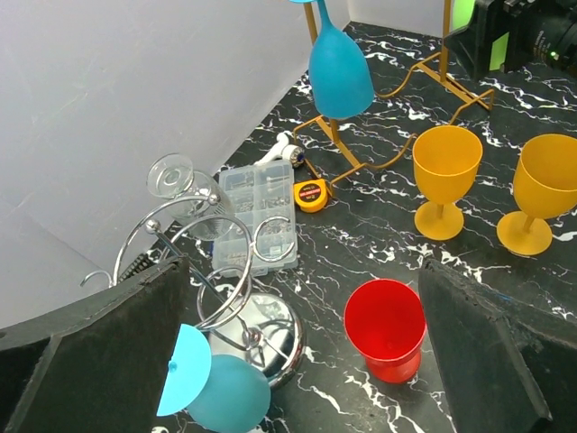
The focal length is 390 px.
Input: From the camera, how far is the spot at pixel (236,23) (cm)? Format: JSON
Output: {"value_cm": 70.2}
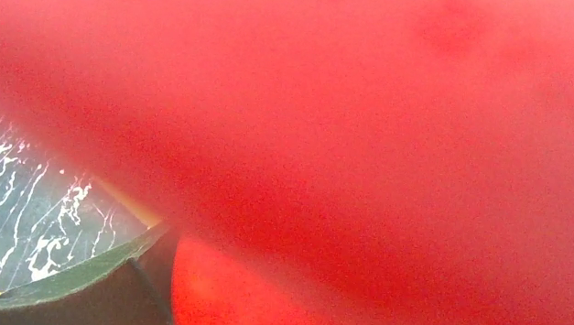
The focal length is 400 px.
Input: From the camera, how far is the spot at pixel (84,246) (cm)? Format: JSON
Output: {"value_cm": 38.1}
